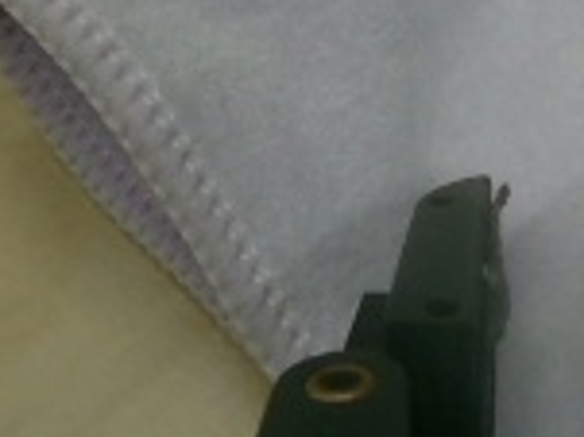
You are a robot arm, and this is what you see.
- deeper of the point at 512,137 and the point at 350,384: The point at 512,137
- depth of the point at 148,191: 10.1 cm
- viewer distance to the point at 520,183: 11.0 cm
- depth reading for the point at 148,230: 9.9 cm
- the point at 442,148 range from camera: 11.3 cm
